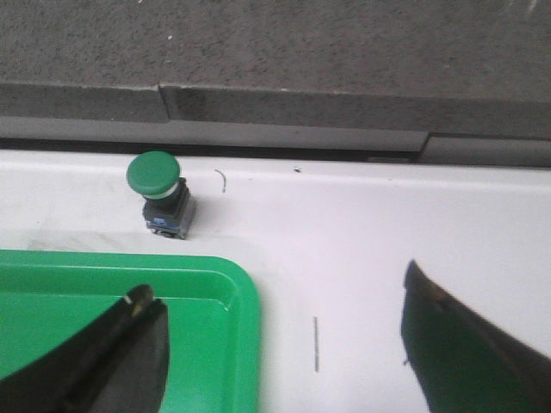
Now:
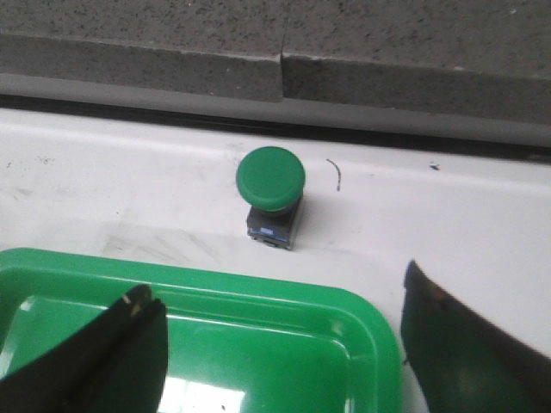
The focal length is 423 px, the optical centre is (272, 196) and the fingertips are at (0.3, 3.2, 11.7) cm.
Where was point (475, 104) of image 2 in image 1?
[305, 116]
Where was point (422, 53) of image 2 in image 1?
[259, 81]
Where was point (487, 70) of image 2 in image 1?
[304, 90]
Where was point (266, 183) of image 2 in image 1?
[149, 176]
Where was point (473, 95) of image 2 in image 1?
[301, 108]
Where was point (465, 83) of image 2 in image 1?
[292, 99]
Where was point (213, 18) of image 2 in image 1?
[107, 62]
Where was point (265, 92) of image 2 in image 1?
[153, 115]
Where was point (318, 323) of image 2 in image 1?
[201, 287]
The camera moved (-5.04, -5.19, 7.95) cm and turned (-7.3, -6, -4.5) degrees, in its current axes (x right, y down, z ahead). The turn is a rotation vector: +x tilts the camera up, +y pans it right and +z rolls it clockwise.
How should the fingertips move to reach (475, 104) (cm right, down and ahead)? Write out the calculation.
Match in image 1: (305, 116)
Lens distortion: small
With the camera's turn undone = (305, 116) rotated by (7.3, 6, 4.5) degrees = (361, 62)
Parallax in x = 361 − 475 = -114 px
Pixels from centre = 361 − 272 = 89 px
Depth = (focal length × move right − pixels from centre × move ahead) ÷ parallax = (423 × (-5.04) − 89 × 7.95) ÷ (-114) = (-2131.92 − 707.55) ÷ (-114) = -2839.47 ÷ (-114) = 24.9 cm
Right of the camera ≈ 11.8 cm
Down from the camera ≈ -5.4 cm
Offset = (right, down, depth) − fingertips = (11.8, -5.4, 24.9) − (0.3, 3.2, 11.7) = (11.5, -8.6, 13.2) cm
Between the fingers? no
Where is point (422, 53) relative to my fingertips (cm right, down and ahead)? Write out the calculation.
Match in image 1: (259, 81)
Lens distortion: small
With the camera's turn undone = (259, 81) rotated by (7.3, 6, 4.5) degrees = (315, 21)
Parallax in x = 315 − 422 = -107 px
Pixels from centre = 315 − 272 = 43 px
Depth = (focal length × move right − pixels from centre × move ahead) ÷ parallax = (423 × (-5.04) − 43 × 7.95) ÷ (-107) = (-2131.92 − 341.85) ÷ (-107) = -2473.77 ÷ (-107) = 23.1 cm
Right of the camera = (x − centre x) × depth ÷ focal length = (422 − 272) × 23.1 ÷ 423 = 8.2 cm
Down from the camera = (y − centre y) × depth ÷ focal length = (53 − 196) × 23.1 ÷ 423 = -7.8 cm
Offset = (right, down, depth) − fingertips = (8.2, -7.8, 23.1) − (0.3, 3.2, 11.7) = (7.9, -11.0, 11.4) cm
Between the fingers? no
